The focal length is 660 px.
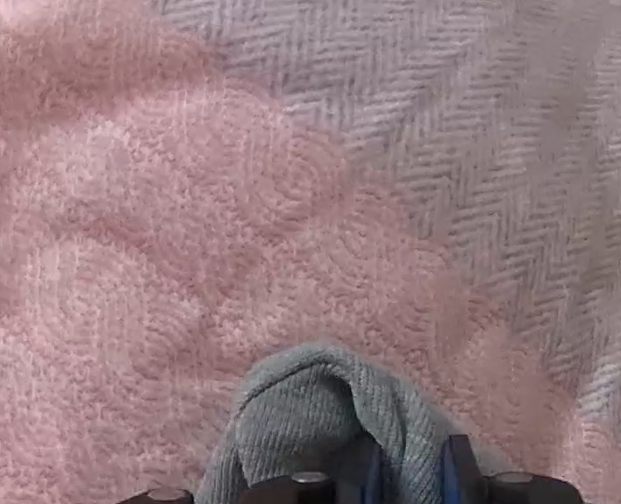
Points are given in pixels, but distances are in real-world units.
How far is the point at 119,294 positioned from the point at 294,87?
8.3cm

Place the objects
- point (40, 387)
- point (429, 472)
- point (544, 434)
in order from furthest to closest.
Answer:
point (544, 434), point (40, 387), point (429, 472)

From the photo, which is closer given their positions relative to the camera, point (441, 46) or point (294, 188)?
point (294, 188)

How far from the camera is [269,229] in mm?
193

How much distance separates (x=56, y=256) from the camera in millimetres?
177

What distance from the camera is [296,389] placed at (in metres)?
0.15

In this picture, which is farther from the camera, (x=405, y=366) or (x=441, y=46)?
(x=441, y=46)

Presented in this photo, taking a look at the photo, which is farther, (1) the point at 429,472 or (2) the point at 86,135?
(2) the point at 86,135

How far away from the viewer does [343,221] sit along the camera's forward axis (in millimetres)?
199

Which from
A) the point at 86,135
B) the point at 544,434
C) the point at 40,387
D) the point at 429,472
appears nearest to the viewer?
the point at 429,472

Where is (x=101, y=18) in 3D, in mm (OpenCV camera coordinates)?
(-70, -76, 197)

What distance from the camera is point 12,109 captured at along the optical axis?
0.18 metres

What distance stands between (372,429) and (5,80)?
0.15m

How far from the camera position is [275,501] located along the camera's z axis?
0.10 m

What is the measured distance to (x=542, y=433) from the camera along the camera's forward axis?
21.3cm

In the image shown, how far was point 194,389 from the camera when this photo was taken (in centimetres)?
17.4

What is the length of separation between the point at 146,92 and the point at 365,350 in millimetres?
103

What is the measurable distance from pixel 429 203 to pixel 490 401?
6.8 cm

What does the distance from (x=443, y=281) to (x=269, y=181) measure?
6.3 centimetres

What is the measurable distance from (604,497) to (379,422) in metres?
0.13

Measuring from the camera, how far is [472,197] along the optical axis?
21.7 centimetres

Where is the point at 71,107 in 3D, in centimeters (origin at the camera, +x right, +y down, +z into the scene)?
(-7.4, -4.4, 18.9)

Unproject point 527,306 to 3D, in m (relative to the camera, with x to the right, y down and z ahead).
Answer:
(0.075, 0.019, 0.220)
